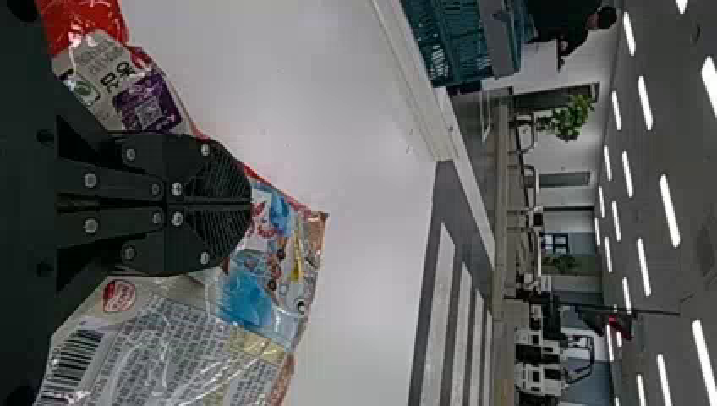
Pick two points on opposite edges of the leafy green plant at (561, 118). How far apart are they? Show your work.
Real size ~ 85.2 cm
Opposite edges: (554, 132), (575, 96)
Size in pixels = sqrt((575 - 554)**2 + (132 - 96)**2) = 42 px
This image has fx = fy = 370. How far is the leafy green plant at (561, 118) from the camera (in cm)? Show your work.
Distance from the camera = focal length * real size / size in pixels = 370 * 85.2 / 42 = 750.6 cm
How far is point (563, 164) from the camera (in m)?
12.612
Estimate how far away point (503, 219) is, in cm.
687.9
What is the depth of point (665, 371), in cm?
641.4
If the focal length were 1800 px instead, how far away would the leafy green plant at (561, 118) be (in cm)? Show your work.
Distance from the camera = focal length * real size / size in pixels = 1800 * 85.2 / 42 = 3651.4 cm
